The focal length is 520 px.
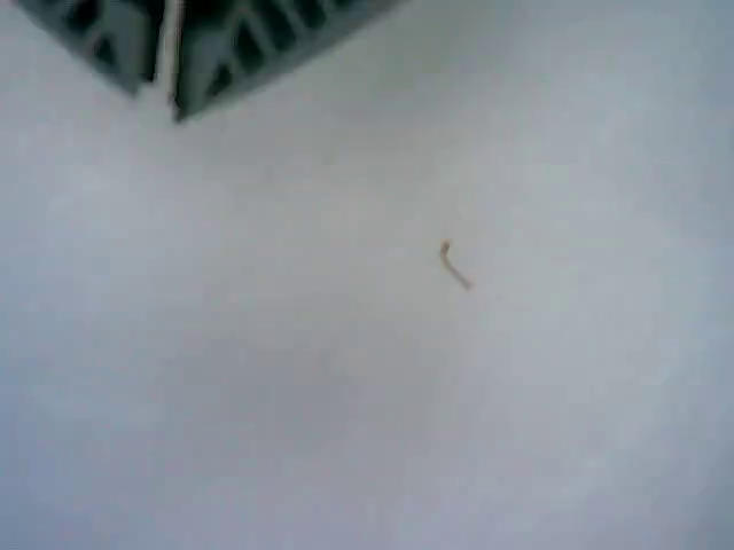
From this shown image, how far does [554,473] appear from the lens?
6.33 inches

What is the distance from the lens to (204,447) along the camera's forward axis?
0.569ft

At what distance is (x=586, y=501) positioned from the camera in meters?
0.157

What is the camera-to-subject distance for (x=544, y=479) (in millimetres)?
160

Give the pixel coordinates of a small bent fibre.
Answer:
[451, 268]
